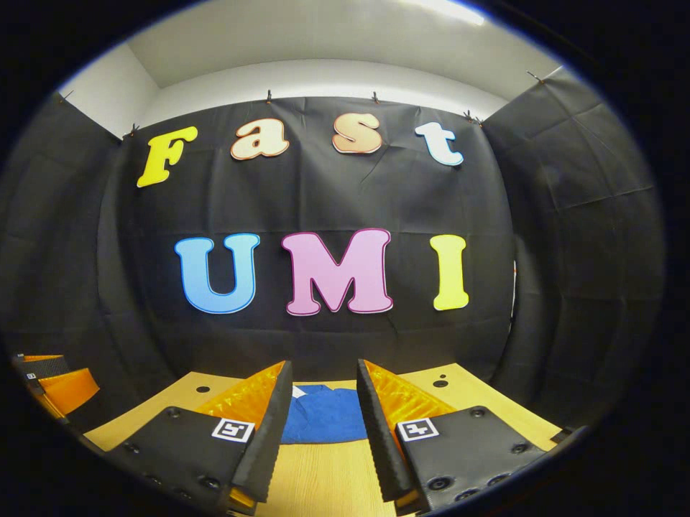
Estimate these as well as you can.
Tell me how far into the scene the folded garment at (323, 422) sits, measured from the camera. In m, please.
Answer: 0.453 meters
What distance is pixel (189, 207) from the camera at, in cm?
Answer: 68.8 centimeters
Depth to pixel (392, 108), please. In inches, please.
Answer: 32.5 inches
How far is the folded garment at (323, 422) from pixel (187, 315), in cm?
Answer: 62.6 centimeters
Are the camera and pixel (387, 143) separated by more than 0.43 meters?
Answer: Yes
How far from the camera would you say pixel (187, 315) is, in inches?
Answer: 26.5 inches
